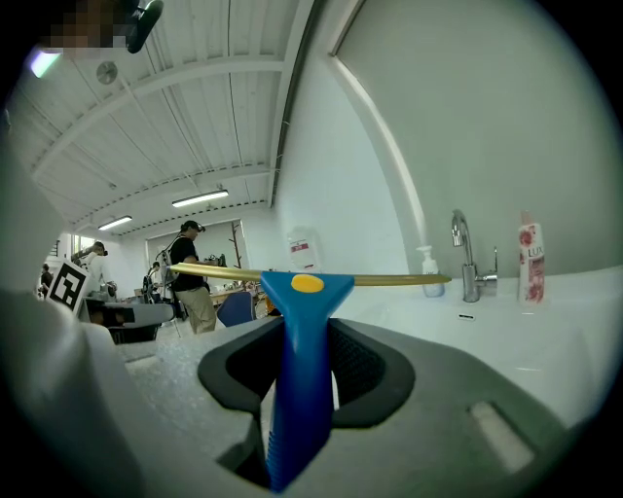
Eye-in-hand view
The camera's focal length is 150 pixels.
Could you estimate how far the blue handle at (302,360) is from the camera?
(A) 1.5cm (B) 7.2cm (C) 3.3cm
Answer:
B
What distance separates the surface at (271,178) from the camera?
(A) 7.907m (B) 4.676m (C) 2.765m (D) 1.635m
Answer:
C
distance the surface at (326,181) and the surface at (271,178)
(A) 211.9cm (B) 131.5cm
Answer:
A
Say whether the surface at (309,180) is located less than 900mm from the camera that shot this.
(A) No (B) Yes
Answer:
A
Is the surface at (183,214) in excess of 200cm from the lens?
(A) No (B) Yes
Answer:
B
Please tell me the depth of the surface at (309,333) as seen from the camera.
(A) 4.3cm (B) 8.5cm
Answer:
B
